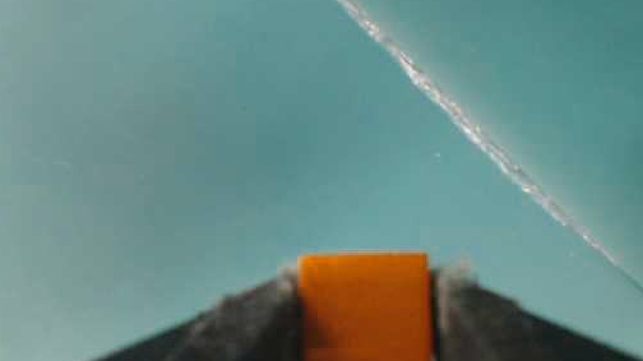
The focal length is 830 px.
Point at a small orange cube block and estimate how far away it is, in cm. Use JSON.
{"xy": [364, 318], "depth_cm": 13.8}
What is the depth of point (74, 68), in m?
0.317
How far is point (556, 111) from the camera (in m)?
0.298
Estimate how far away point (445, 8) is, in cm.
30.1
